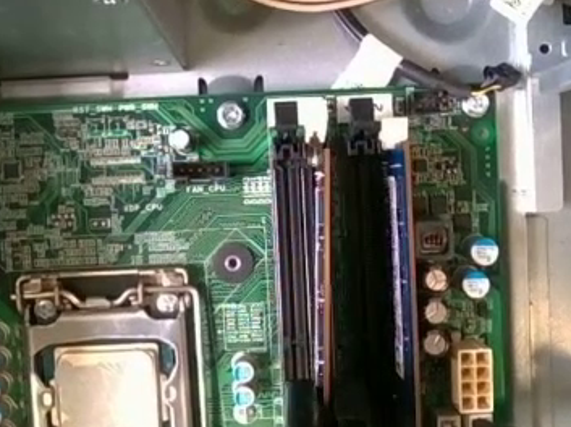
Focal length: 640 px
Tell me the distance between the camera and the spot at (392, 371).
168 mm
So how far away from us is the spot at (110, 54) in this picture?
165 mm
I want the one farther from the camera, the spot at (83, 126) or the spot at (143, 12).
the spot at (83, 126)
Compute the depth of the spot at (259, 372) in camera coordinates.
190 mm
